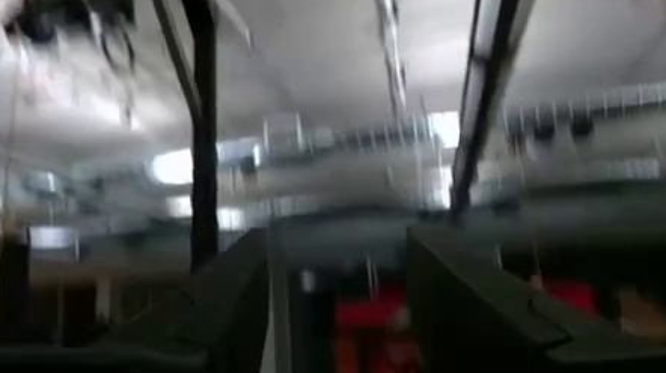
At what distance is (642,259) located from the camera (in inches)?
189.79

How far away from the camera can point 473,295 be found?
76 millimetres

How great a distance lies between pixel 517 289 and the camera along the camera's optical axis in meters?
0.08

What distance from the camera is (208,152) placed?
760 millimetres

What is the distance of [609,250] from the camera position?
4.93 m

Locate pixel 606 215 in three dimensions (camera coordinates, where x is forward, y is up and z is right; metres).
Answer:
(5.055, -0.282, 2.683)

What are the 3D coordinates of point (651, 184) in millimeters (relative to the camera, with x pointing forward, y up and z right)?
(5033, 30, 3105)

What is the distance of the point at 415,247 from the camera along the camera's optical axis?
98 mm

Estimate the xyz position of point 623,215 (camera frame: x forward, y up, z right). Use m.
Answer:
(5.013, -0.279, 2.816)

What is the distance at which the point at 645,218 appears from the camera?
4.94 m

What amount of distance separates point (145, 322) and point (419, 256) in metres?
0.05

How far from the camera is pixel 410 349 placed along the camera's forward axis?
7.705ft

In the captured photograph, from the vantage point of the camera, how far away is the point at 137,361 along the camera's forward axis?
0.115 ft

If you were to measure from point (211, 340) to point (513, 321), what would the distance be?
0.130 feet
